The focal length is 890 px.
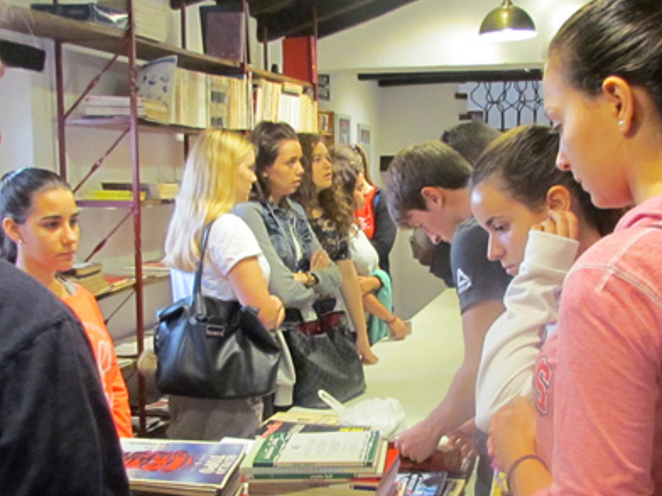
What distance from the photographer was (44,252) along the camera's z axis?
2.53 metres

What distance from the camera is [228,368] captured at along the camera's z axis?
2519 mm

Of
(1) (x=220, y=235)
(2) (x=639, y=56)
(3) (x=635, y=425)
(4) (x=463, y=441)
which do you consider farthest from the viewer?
(1) (x=220, y=235)

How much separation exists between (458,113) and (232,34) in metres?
4.65

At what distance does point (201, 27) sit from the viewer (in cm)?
556

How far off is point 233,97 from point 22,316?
448 centimetres

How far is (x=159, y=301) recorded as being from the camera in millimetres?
5053

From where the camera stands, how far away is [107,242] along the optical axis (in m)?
4.52

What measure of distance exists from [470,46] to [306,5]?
132 centimetres

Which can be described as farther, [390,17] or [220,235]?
[390,17]

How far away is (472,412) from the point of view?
1.84m

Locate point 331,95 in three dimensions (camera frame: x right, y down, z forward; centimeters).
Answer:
(1, -131, 785)

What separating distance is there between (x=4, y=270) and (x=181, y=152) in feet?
15.6

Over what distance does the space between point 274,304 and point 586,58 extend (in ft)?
5.62

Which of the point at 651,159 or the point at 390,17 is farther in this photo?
the point at 390,17

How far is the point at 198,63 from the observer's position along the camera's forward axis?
498 cm

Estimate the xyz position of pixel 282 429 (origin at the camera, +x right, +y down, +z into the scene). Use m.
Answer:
(-0.09, 0.33, 1.62)

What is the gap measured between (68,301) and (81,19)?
1.69 m

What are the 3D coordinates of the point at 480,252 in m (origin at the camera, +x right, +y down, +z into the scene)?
(0.32, 0.01, 1.90)

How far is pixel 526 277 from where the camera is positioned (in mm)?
1376

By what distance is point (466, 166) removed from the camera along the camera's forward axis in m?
2.36

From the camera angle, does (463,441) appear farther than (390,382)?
No

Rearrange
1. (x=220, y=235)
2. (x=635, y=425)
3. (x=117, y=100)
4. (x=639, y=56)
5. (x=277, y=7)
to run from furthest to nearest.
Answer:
(x=277, y=7) → (x=117, y=100) → (x=220, y=235) → (x=639, y=56) → (x=635, y=425)
